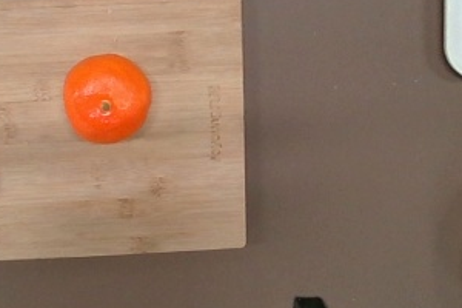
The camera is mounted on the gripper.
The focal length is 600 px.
<question>So if the cutting board at (162, 190) were to go to where the orange at (108, 90) is, what's that move in the camera's left/right, up/down and forward/back? I need it in mm. Count right and down and forward as positive.</question>
<answer>[-44, -92, -68]</answer>
<question>For grasp planning: is the width of the orange at (108, 90) less than 200 millimeters?</question>
<answer>Yes.</answer>
